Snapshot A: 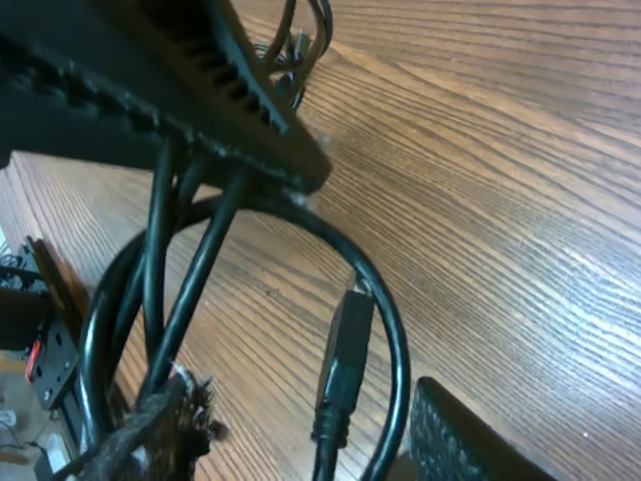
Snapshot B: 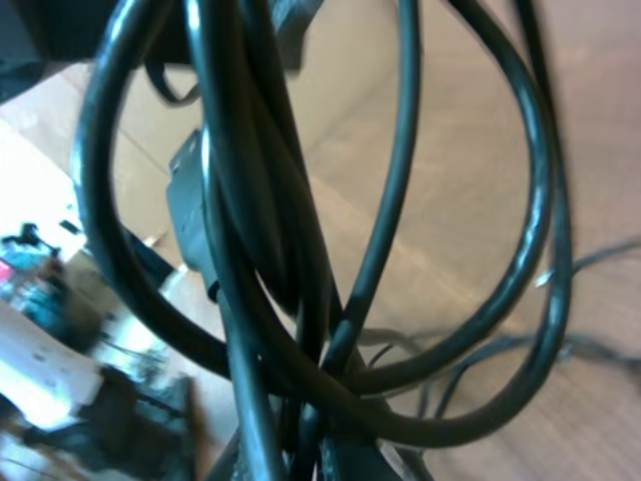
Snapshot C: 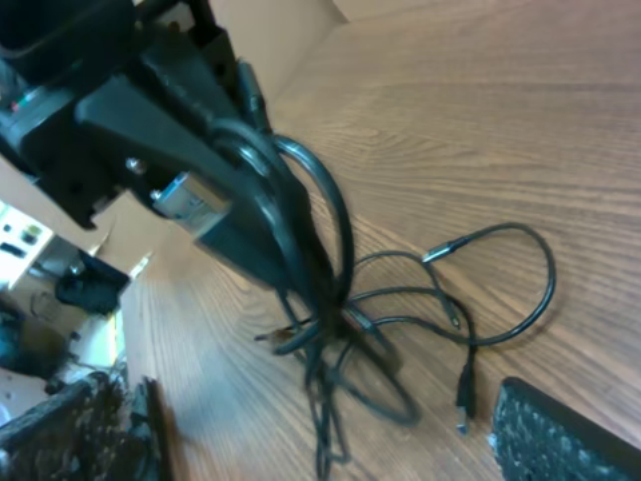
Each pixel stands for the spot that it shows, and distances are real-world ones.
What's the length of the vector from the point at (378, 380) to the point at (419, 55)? 49.3 cm
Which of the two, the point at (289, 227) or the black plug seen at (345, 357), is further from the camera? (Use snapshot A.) the point at (289, 227)
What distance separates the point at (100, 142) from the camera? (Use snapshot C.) 14.6 cm
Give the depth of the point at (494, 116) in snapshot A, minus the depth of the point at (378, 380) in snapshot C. -10.1 cm
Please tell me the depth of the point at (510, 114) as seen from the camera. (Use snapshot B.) 59.6 cm
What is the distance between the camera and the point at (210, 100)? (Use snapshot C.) 14.7 cm
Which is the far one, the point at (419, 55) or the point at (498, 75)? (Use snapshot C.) the point at (419, 55)
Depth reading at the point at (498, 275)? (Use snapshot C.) 35.0 cm
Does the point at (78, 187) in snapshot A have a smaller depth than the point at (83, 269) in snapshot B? yep
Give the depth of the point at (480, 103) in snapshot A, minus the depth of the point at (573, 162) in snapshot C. -8.2 cm
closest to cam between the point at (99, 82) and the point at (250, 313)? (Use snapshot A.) the point at (99, 82)
